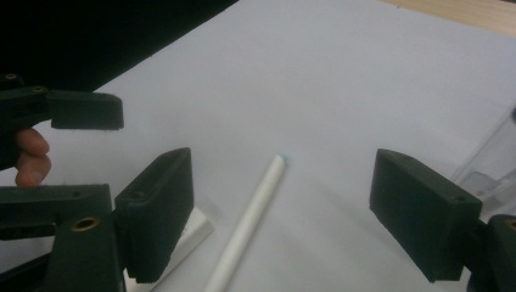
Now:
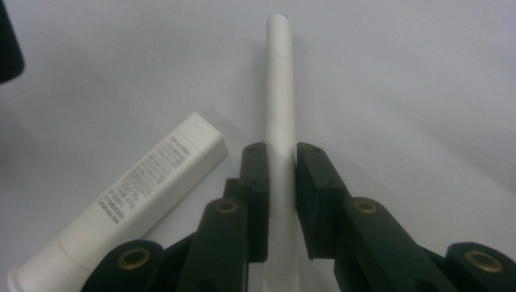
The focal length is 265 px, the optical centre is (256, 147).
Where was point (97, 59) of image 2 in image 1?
[139, 164]
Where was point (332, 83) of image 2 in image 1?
[286, 179]
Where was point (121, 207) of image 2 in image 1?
hidden
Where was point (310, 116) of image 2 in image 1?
[269, 202]
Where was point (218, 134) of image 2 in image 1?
[204, 217]
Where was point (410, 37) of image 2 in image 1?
[341, 144]
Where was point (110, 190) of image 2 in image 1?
hidden
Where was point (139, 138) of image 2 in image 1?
hidden
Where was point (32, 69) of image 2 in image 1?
[100, 172]
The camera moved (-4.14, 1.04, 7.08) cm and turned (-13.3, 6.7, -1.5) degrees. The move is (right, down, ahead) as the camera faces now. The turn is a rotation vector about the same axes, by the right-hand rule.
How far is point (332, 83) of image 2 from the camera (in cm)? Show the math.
Match in image 1: (286, 179)
Lens distortion: small
Without the rotation = (286, 179) rotated by (13.3, -6.7, 1.5) degrees = (255, 118)
Parallax in x = 255 - 332 = -77 px
Pixels from centre = 255 - 256 = -1 px
Depth = (focal length * move right - pixels from centre * move ahead) / parallax = (265 * (-4.14) - (-1) * 7.08) / (-77) = (-1097.1 - (-7.08)) / (-77) = -1090.02 / (-77) = 14.2 cm
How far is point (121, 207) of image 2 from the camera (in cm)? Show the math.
Match in image 1: hidden, so can't triangulate
Depth: about 9.9 cm
